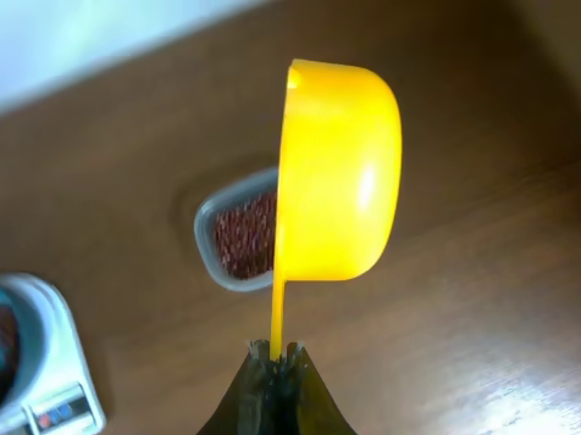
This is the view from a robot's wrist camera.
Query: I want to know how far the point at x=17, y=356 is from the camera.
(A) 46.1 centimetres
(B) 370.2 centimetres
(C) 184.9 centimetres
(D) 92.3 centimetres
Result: A
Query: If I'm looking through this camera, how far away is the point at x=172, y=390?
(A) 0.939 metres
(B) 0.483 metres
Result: B
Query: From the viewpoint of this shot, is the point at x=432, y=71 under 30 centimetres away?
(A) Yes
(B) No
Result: B
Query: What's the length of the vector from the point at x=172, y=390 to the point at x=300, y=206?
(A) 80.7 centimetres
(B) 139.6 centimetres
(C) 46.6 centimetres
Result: C
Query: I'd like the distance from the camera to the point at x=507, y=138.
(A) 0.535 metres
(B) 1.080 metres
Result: A
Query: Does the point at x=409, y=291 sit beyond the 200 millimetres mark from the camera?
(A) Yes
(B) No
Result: A
